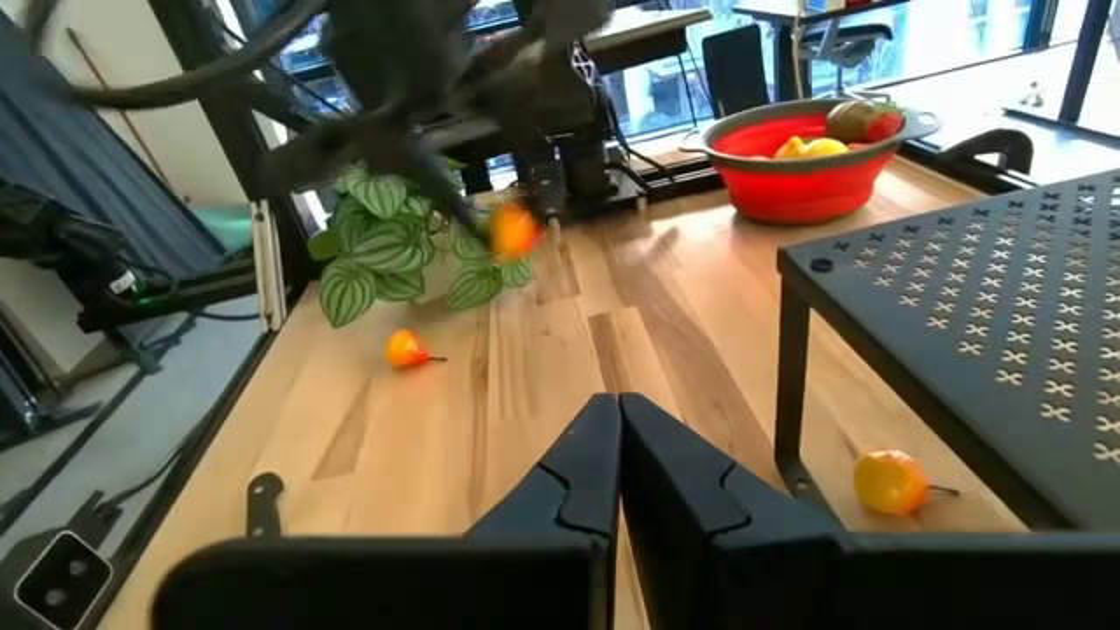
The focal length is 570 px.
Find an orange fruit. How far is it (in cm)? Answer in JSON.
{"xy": [888, 478], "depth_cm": 27.8}
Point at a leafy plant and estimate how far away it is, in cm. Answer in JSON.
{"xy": [387, 233], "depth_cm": 50.9}
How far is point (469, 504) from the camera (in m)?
0.346
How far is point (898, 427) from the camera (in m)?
0.331
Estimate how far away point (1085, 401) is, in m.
0.153
